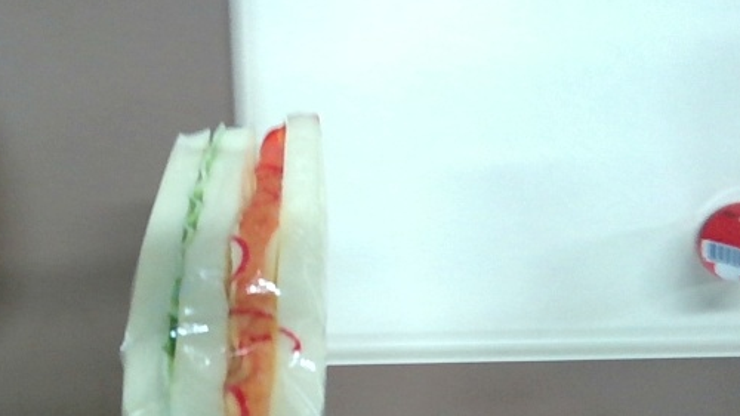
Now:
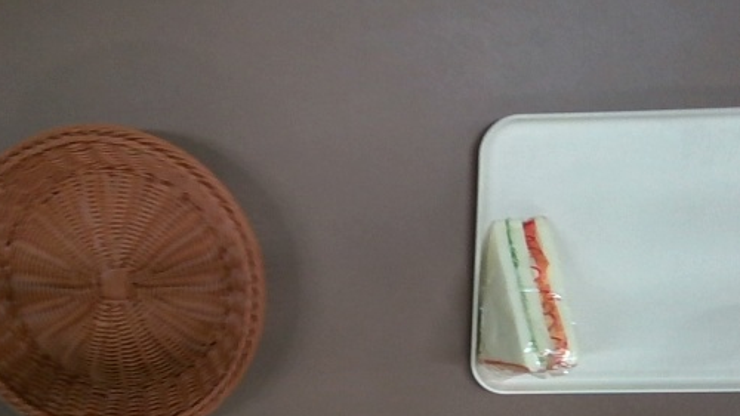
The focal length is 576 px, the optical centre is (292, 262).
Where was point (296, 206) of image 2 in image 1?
out of view
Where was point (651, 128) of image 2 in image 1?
out of view
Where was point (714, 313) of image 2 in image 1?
[603, 243]
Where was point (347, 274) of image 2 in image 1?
[60, 191]
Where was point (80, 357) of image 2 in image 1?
out of view
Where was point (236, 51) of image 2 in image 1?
out of view
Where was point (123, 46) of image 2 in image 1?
out of view
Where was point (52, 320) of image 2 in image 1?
out of view
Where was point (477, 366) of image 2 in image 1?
hidden
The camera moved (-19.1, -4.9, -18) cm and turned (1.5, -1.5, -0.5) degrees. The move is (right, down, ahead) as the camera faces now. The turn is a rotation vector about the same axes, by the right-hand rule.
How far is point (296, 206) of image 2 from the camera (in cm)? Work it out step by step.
In image 1: out of view, so can't triangulate
Estimated depth ~ 54.0 cm
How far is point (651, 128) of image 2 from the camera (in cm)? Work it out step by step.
In image 1: out of view, so can't triangulate
Estimated depth ~ 50.5 cm
